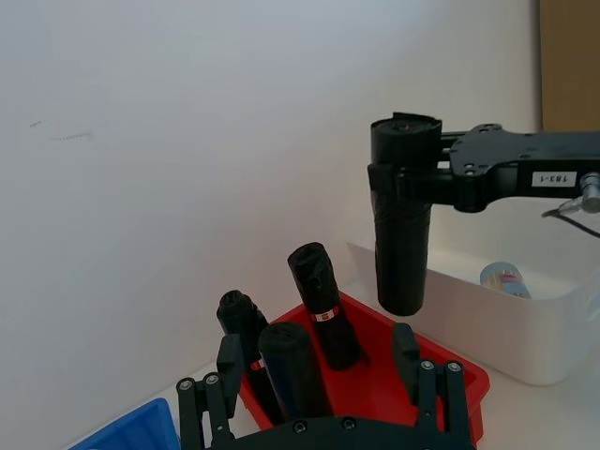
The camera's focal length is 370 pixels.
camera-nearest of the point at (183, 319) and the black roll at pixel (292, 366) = The black roll at pixel (292, 366)
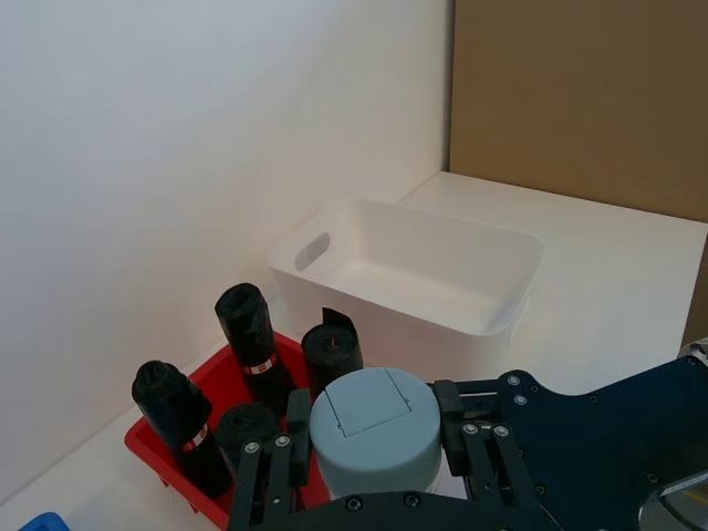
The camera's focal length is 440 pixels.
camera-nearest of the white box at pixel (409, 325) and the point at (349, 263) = The white box at pixel (409, 325)
